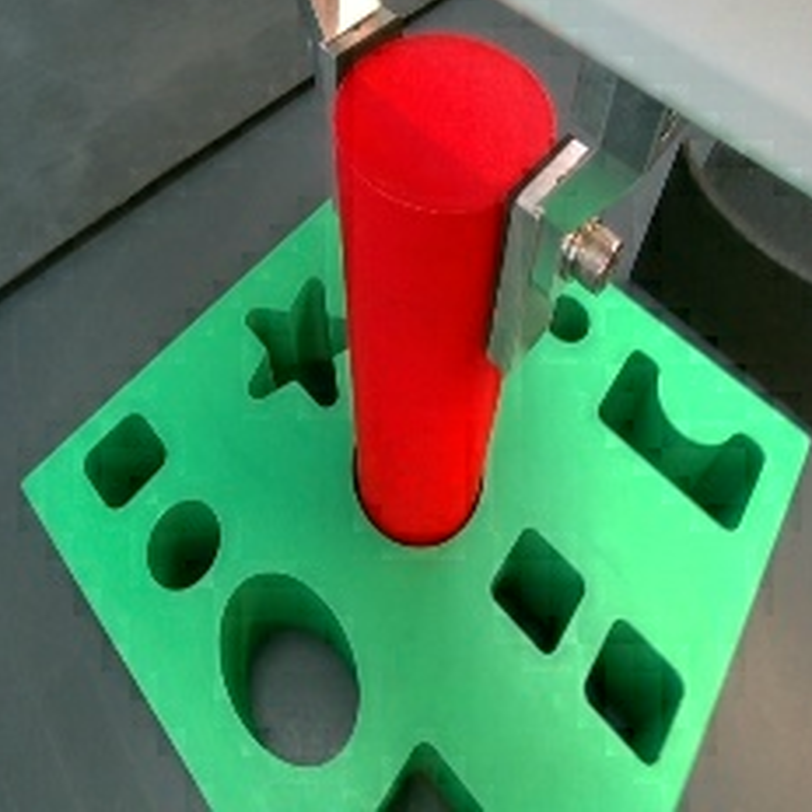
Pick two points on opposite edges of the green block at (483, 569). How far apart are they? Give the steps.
True size: about 26.0 cm
Edges: (61, 447), (737, 643)
Apparent size = sqrt((737 - 61)^2 + (643 - 447)^2) = 704 px
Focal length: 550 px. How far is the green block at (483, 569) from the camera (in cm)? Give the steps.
Distance = focal length * true size / apparent size = 550 * 26.0 / 704 = 20.3 cm
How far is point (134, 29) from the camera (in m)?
0.336
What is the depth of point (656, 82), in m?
0.069
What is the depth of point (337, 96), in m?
0.125
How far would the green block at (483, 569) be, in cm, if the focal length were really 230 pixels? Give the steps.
Distance = focal length * true size / apparent size = 230 * 26.0 / 704 = 8.5 cm
